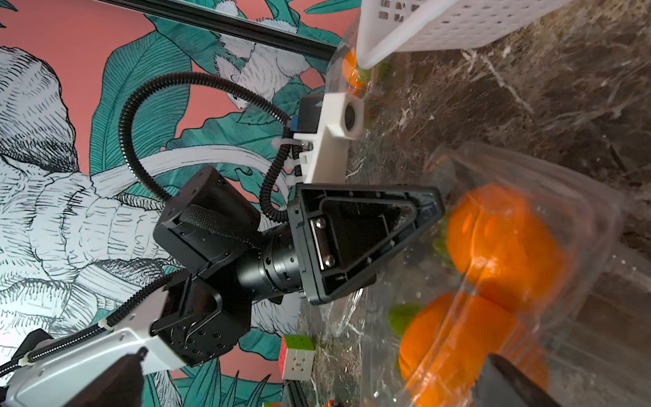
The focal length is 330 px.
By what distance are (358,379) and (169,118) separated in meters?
0.647

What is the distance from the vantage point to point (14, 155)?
66.5 centimetres

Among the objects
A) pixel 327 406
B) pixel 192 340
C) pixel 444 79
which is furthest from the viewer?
pixel 327 406

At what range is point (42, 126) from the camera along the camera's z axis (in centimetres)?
67.9

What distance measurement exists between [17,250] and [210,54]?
58.4cm

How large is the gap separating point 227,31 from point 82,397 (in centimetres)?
84.3

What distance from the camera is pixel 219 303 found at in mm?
268

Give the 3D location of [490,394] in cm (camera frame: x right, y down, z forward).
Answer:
(4.3, 4.6, 9.2)

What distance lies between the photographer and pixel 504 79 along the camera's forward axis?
272 millimetres

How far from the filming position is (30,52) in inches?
26.45

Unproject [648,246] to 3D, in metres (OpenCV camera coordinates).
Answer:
(0.157, 0.019, 0.172)

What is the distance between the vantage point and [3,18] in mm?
656

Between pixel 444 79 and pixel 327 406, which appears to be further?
pixel 327 406

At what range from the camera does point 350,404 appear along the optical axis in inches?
18.27

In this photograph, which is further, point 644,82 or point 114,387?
point 644,82

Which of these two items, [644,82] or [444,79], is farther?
[444,79]

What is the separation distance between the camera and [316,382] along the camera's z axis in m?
0.605

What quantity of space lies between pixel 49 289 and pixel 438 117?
2.751 ft

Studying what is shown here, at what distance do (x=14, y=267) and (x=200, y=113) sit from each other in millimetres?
498

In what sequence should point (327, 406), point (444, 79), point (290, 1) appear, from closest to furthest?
point (444, 79), point (327, 406), point (290, 1)

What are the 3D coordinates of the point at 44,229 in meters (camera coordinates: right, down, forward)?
(-0.612, 0.052, 0.687)

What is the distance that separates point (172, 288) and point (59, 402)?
0.136m

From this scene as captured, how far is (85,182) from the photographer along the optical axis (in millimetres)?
705
